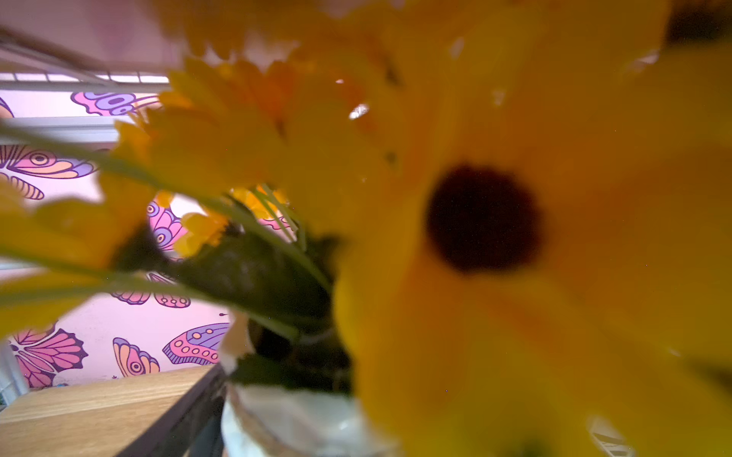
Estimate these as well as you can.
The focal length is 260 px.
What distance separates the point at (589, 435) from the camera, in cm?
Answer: Roughly 4.6 cm.
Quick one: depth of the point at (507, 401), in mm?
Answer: Depth: 48 mm.
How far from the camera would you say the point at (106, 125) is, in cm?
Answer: About 34.5 cm.
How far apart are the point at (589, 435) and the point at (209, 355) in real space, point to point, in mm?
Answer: Roughly 554 mm in a straight line.
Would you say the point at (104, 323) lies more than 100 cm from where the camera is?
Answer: No.
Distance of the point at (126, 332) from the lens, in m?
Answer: 0.448 m.
